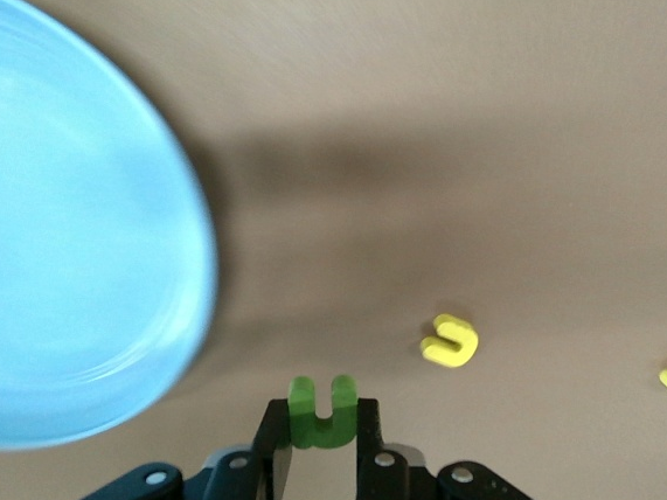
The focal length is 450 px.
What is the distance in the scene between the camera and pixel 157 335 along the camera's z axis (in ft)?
0.680

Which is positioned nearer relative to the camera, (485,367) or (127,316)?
(127,316)

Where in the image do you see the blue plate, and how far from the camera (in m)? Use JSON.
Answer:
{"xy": [68, 236], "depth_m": 0.199}

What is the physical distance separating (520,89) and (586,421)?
0.185 metres

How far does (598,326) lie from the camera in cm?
22.4

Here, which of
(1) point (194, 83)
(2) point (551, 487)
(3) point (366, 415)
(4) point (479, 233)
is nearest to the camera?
(3) point (366, 415)

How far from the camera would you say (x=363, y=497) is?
0.096 meters

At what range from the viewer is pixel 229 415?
0.238m

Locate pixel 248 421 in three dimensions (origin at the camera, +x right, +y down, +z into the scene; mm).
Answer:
(-45, 90, 239)

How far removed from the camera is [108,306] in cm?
20.9

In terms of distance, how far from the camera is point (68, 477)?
25.0cm

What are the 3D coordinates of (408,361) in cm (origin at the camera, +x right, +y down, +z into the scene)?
(3.8, 5.7, 22.9)

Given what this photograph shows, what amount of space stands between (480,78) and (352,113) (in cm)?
5.5

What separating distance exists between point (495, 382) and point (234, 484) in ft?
0.555

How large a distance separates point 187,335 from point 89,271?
0.179 feet

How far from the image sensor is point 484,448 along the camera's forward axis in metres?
0.249

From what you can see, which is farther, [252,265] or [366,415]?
[252,265]

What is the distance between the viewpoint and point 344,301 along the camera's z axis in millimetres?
217
